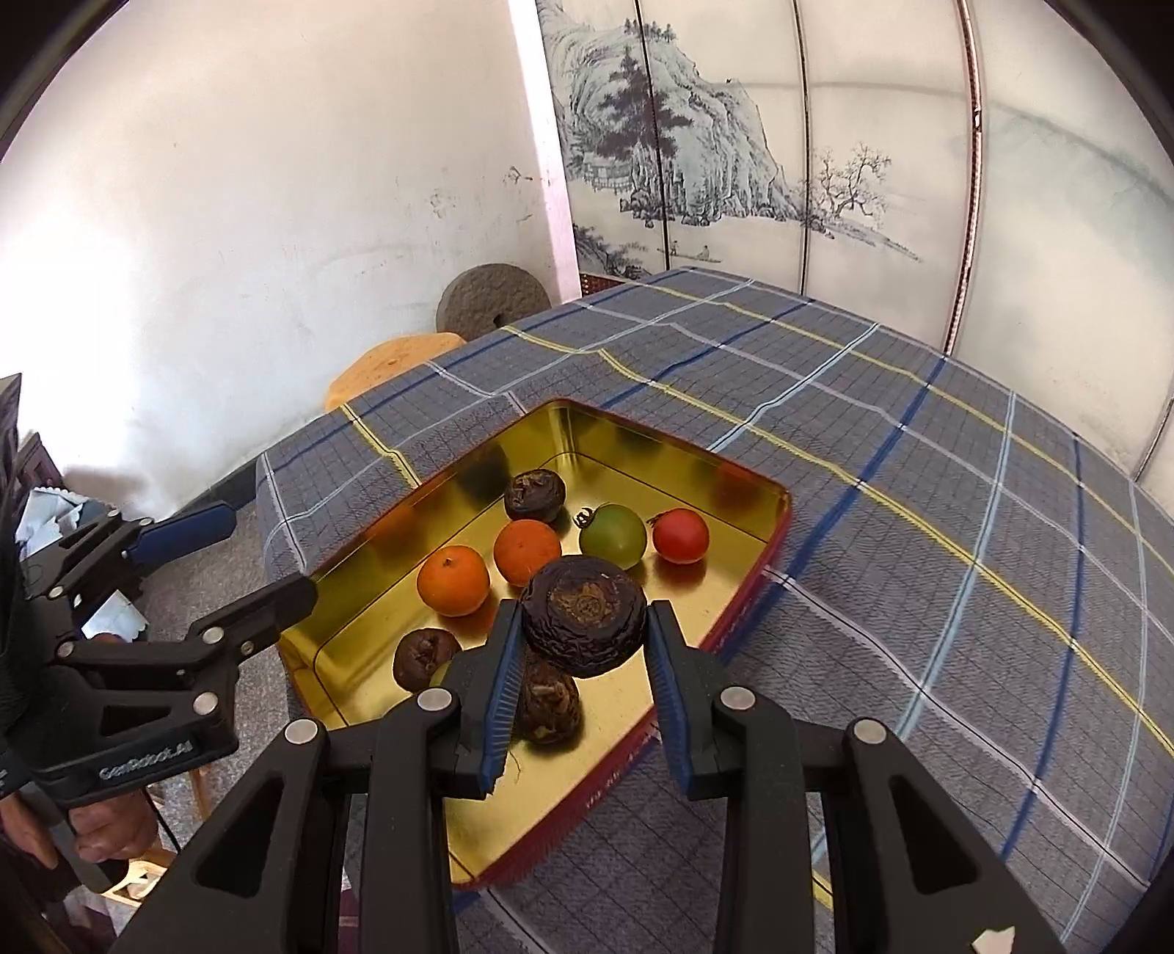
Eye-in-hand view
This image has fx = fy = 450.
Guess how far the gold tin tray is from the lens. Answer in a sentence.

From the lens, the gold tin tray is about 0.224 m away.

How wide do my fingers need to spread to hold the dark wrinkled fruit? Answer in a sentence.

The estimated width of the dark wrinkled fruit is 0.033 m.

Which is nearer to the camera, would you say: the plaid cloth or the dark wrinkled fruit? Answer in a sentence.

Weighing the plaid cloth against the dark wrinkled fruit for camera distance, the nearer is the dark wrinkled fruit.

